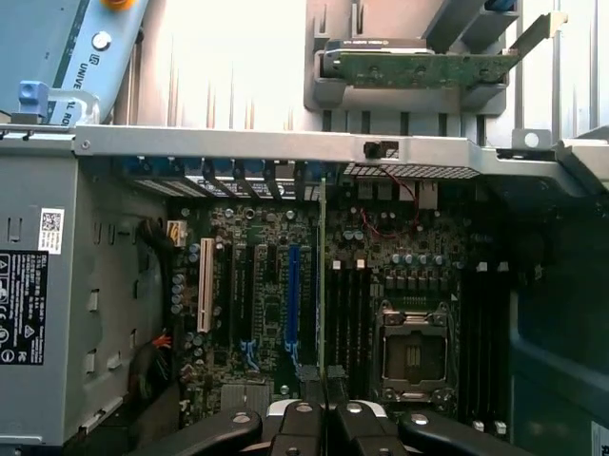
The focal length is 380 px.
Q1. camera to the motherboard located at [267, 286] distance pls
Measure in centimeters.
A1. about 35.6 cm

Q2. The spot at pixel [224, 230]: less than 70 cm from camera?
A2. yes

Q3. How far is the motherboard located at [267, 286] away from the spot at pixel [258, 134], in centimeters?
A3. about 18.0 cm

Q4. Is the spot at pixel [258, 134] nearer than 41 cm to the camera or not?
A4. yes

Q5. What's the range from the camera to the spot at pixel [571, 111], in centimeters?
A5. about 38.9 cm

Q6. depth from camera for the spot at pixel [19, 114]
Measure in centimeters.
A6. about 21.5 cm

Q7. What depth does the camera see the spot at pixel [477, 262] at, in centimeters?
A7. about 35.7 cm

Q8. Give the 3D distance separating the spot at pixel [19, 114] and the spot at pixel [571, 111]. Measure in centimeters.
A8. about 48.3 cm

